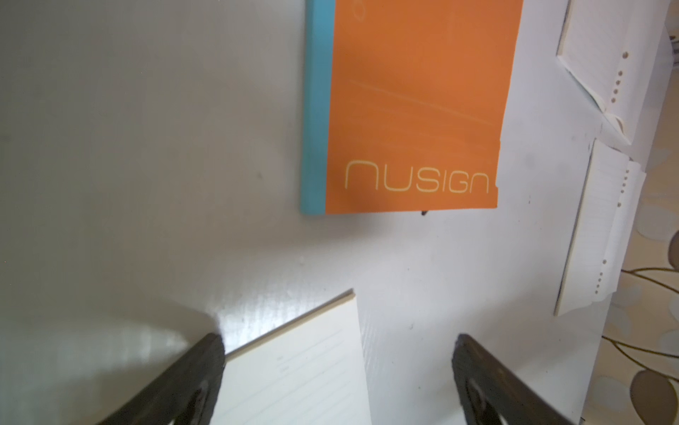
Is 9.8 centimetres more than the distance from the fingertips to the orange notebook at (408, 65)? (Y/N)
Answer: N.
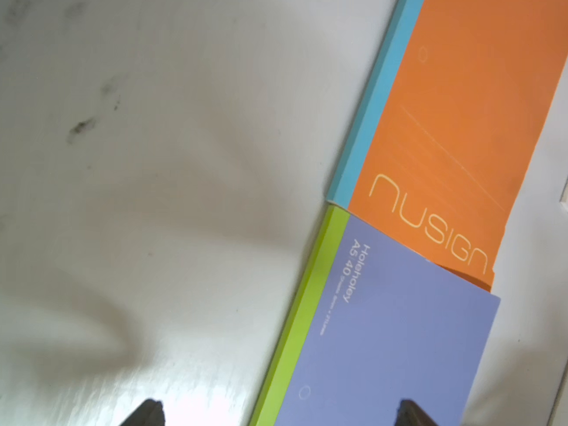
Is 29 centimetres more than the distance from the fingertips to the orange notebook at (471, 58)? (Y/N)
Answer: Y.
